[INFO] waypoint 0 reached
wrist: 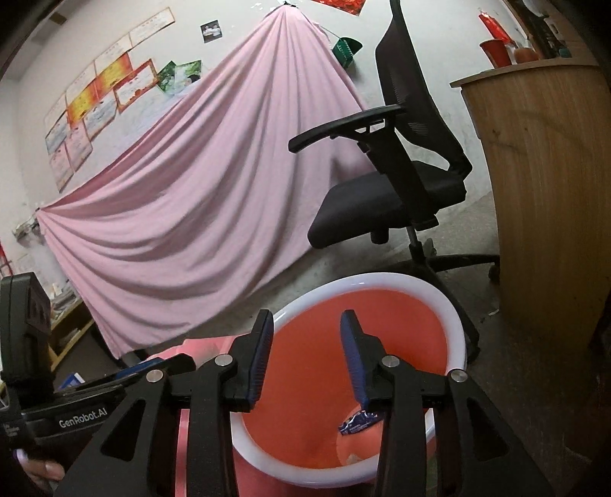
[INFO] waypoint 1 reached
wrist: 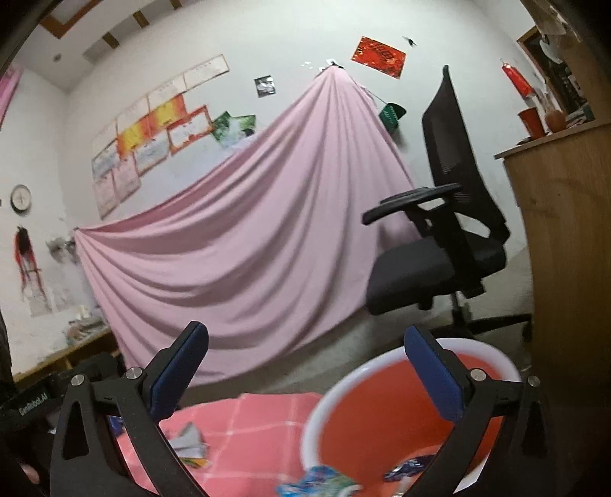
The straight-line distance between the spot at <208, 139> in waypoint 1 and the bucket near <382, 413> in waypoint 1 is 1.306 metres.
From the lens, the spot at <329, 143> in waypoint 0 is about 0.942 metres away.
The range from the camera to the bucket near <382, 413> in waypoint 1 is 0.261 metres.
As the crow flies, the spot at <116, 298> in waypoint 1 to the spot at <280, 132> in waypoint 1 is 1.258 metres.
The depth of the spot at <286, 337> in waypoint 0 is 0.327 metres.
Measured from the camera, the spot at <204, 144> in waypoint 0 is 0.894 metres away.
